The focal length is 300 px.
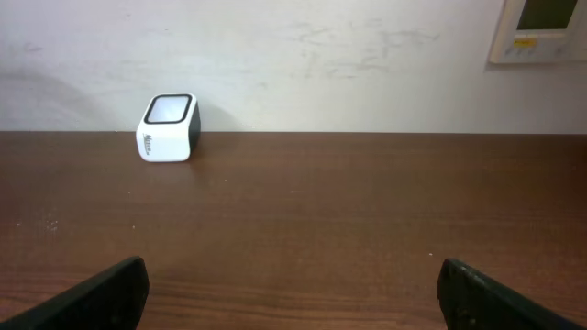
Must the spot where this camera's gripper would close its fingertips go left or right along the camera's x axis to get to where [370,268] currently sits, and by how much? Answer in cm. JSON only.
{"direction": "right", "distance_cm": 8.3}

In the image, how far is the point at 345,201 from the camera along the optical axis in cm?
41.4

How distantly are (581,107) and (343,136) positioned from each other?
18.29 inches

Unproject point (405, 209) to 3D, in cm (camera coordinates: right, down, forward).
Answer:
(15.4, 6.1, 39.7)

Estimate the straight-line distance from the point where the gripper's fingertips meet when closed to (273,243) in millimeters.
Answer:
259

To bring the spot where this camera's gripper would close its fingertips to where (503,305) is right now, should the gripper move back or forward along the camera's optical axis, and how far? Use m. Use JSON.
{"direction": "back", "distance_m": 0.028}

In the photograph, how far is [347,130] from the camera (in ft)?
2.066

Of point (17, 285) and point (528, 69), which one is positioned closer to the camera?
point (17, 285)

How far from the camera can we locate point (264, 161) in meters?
0.518

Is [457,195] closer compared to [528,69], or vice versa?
[457,195]

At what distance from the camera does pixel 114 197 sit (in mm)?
434

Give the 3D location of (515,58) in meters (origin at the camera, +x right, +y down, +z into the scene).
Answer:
(0.408, -0.193, 0.536)

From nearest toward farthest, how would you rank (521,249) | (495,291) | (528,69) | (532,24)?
(495,291)
(521,249)
(532,24)
(528,69)

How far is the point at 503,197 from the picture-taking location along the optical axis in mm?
417

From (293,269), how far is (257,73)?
15.72 inches

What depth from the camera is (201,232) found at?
36.5 centimetres

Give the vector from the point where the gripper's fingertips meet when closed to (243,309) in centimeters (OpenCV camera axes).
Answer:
(-4.3, 9.9, 17.8)

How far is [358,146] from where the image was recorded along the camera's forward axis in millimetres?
567

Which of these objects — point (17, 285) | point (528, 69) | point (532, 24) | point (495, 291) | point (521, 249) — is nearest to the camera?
point (495, 291)

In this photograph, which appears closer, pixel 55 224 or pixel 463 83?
pixel 55 224

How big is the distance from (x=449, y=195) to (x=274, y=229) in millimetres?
254

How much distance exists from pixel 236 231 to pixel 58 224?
0.773ft

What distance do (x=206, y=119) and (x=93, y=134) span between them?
10.03 inches

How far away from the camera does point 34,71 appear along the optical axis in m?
0.602

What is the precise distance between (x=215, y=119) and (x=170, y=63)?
138 mm

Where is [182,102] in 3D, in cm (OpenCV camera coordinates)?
(-20.0, -11.5, 55.2)

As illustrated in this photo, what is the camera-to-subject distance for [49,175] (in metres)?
0.491
